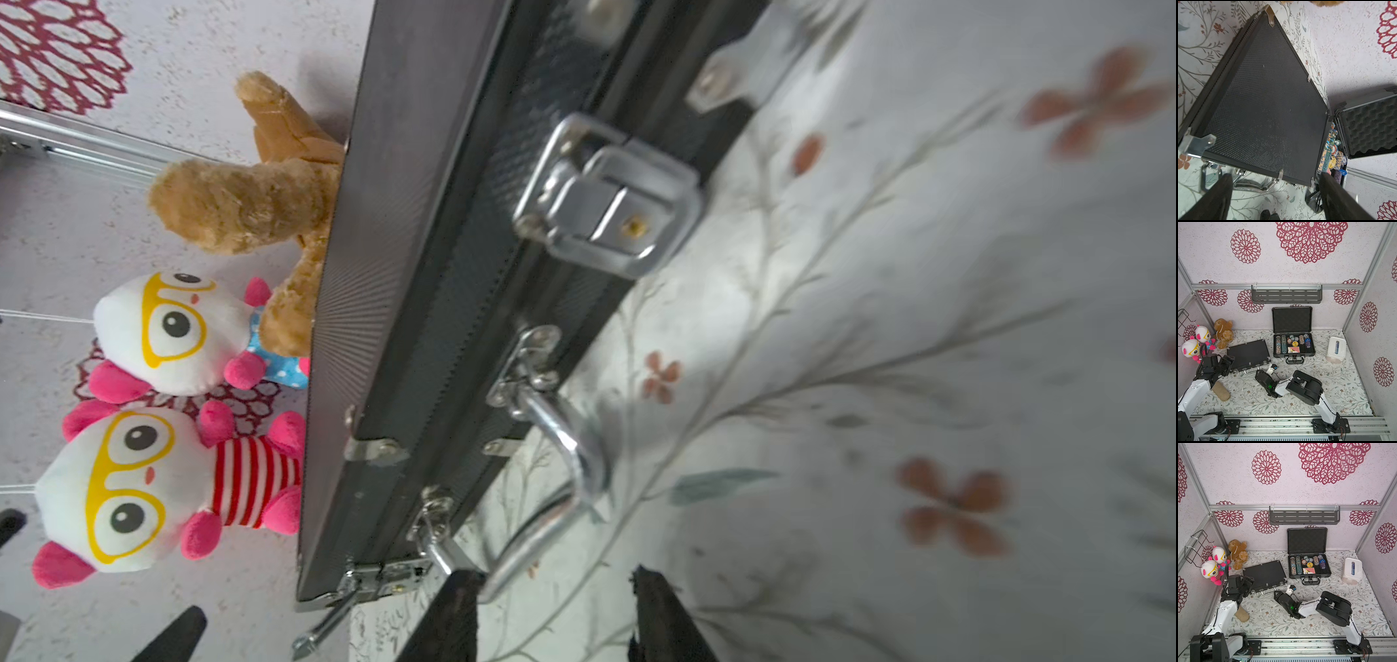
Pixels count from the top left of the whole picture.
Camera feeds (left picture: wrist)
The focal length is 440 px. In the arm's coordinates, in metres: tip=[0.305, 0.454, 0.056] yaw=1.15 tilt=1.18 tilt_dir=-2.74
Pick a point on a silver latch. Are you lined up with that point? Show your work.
Silver latch: pixel (605, 194)
Where the gripper would land if lowered straight down: (667, 580)
Gap right in the picture ~ 0.022 m (as if seen from straight overhead; perspective puts the point's pixel left of the landing spot)
Gap up in the picture ~ 0.079 m
Picture right, in the arm's axes = (cos(yaw), sin(yaw)) = (cos(1.15), sin(1.15)) = (0.408, 0.913)
Picture up, in the arm's axes = (-sin(yaw), cos(yaw)) = (-0.913, 0.408)
Move = gap right * picture right + gap up * picture up = 0.022 * (0.408, 0.913) + 0.079 * (-0.913, 0.408) = (-0.063, 0.052) m
Goal = tip + move = (0.305, 0.454) + (-0.063, 0.052) = (0.242, 0.506) m
Length of the move = sqrt((-0.063)**2 + 0.052**2) = 0.082 m
Lined up (within 0.02 m)? 0.082 >= 0.02, so no
